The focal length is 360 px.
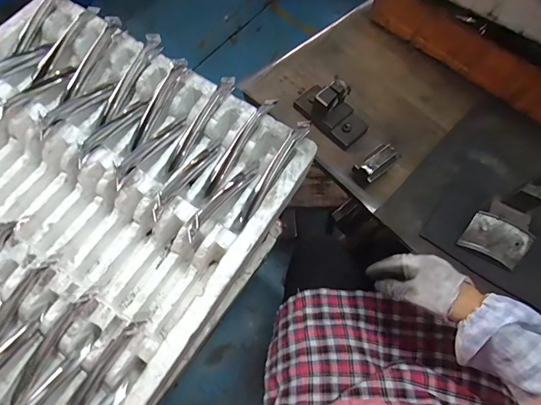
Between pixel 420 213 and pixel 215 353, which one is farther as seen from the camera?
pixel 215 353

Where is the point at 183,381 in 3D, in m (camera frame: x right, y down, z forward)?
(-0.270, 0.556, 1.105)

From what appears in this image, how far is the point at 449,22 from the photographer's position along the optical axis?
0.678 m

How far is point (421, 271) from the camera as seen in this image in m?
0.476

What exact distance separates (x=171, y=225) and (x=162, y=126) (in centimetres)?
17.2

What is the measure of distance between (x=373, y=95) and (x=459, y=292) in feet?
1.458

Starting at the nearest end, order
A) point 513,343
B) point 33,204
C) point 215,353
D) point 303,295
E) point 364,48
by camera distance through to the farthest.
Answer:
point 513,343 → point 33,204 → point 303,295 → point 364,48 → point 215,353

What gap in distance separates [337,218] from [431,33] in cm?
45.3

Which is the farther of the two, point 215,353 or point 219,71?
point 219,71

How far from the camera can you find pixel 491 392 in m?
0.540

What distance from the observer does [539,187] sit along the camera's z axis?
526 millimetres

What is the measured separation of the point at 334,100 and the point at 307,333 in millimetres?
386

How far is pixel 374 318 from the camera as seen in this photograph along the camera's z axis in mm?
615

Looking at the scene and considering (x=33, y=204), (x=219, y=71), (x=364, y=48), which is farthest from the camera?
(x=219, y=71)

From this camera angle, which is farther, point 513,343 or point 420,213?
point 420,213

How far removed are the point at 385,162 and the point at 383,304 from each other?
0.786 ft

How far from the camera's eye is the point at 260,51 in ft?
5.515

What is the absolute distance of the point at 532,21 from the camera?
1.936 feet

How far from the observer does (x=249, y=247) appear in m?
0.472

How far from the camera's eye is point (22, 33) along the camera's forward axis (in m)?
0.571

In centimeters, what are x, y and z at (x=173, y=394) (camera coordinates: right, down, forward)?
(-29.6, 58.9, 108.8)

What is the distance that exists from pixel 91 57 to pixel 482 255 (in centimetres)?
67.6

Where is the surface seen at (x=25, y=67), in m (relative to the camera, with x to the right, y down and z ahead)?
(-0.407, -0.224, 0.575)
